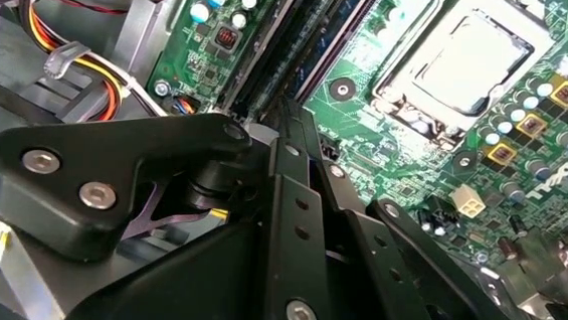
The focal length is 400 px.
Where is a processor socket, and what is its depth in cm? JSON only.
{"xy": [476, 40], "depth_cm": 16.5}
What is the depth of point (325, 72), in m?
0.177
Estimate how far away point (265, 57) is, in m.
0.170
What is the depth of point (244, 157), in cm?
11.4
